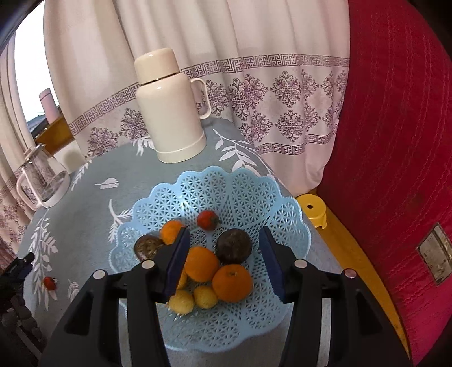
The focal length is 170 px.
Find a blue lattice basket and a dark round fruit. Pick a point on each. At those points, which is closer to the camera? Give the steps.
Blue lattice basket: at (254, 197), depth ≈ 21.8 cm
Dark round fruit: at (234, 246), depth ≈ 17.7 cm
Comparison: 17.7 < 21.8
Answer: dark round fruit
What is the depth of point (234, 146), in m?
0.364
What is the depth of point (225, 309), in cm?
14.3
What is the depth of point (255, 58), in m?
0.512
